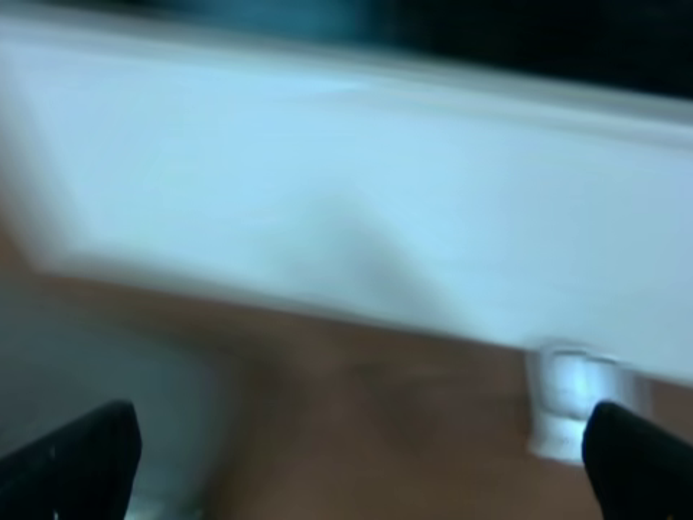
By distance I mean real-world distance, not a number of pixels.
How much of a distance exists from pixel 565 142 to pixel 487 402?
35.1 cm

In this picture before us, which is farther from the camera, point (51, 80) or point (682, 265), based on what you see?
point (51, 80)

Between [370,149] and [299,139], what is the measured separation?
0.082 m

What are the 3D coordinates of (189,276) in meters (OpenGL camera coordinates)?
(-0.250, -0.027, -0.757)

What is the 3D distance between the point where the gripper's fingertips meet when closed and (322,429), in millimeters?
528

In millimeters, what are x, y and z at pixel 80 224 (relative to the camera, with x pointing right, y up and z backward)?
(-423, 56, -751)

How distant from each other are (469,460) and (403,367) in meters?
0.147

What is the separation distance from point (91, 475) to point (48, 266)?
809mm

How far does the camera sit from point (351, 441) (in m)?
0.581

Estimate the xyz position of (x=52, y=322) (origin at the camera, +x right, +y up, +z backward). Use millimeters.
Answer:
(-427, -91, -688)

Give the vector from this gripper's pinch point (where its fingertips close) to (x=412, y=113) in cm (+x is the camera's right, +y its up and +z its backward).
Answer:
(6.5, 18.2, -37.9)

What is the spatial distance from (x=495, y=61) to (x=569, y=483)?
0.489 meters

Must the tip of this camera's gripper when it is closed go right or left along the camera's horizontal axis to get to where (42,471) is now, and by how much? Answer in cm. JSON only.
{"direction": "left", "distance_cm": 4.6}

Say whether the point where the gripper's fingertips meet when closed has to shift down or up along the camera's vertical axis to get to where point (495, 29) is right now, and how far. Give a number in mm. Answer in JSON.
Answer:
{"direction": "up", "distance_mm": 253}

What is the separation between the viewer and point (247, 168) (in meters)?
0.580

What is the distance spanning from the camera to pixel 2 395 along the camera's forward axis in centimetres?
60.9

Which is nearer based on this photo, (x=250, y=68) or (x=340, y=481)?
(x=250, y=68)

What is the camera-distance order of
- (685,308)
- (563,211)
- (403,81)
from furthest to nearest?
(685,308) → (563,211) → (403,81)

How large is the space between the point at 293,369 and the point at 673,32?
22.20 inches

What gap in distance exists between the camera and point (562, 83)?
45.5cm

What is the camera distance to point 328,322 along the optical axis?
702mm

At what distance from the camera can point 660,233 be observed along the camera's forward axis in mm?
488

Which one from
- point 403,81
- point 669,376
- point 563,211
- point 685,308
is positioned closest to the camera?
point 403,81

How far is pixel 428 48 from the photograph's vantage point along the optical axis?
0.468m

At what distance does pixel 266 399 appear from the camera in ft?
2.028

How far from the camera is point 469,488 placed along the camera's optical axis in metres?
0.546
